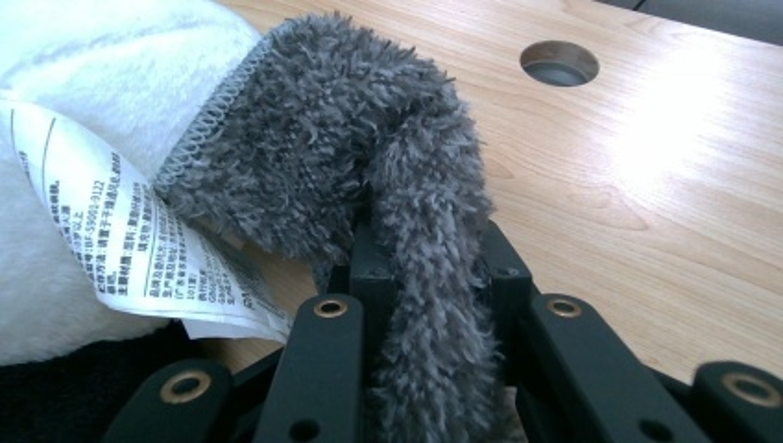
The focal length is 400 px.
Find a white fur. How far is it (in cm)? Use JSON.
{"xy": [120, 63], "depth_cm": 10.1}
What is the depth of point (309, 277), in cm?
18.2
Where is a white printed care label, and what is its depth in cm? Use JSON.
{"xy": [161, 272], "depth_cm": 8.5}
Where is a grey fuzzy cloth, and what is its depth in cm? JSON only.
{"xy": [329, 133], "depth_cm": 9.0}
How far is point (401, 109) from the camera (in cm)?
8.7
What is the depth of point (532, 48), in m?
0.274
